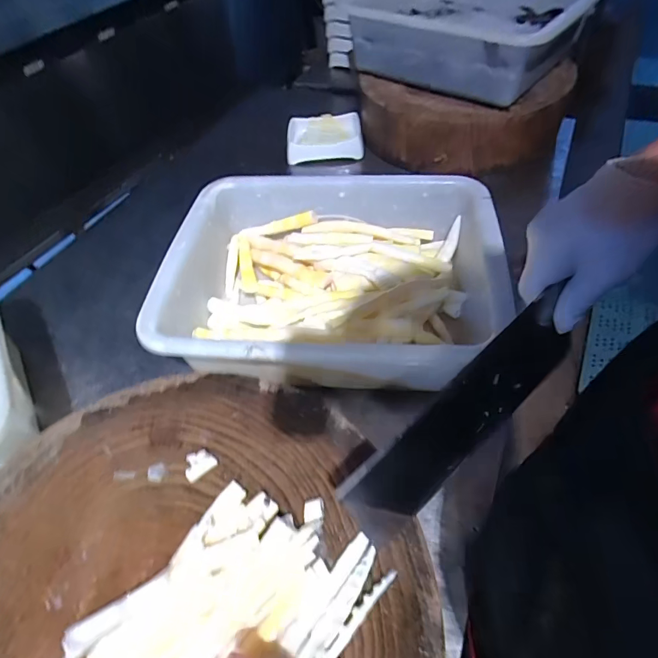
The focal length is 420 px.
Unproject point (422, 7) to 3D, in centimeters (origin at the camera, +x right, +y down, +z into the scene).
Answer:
(16.8, -58.0, 76.3)

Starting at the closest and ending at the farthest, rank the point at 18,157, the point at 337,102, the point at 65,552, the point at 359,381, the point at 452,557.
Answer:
the point at 65,552, the point at 452,557, the point at 359,381, the point at 337,102, the point at 18,157

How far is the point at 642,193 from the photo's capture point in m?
0.277

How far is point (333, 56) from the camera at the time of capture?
41.25 inches

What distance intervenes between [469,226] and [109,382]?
0.534 meters

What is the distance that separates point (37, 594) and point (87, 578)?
3.8 cm

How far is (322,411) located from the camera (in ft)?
1.316

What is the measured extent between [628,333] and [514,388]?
90mm

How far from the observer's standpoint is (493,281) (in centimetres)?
48.9

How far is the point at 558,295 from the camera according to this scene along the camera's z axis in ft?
1.020

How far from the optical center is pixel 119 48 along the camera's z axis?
1073 mm

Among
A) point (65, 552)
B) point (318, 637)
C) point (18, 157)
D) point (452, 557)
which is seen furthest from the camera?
point (18, 157)

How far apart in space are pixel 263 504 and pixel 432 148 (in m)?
0.654

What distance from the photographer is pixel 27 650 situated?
300 millimetres

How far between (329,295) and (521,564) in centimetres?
37.4

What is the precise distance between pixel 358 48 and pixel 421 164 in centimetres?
23.3

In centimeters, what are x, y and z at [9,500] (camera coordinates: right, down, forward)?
(-27.9, 14.9, 36.9)

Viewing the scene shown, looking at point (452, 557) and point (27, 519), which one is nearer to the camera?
point (27, 519)

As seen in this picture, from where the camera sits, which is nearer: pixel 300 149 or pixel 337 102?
pixel 300 149

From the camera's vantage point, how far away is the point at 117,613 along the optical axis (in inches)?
11.54

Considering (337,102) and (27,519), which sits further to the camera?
(337,102)

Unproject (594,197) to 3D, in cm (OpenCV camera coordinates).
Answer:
(18.3, -9.0, 29.1)

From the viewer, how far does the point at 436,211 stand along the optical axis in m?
0.611
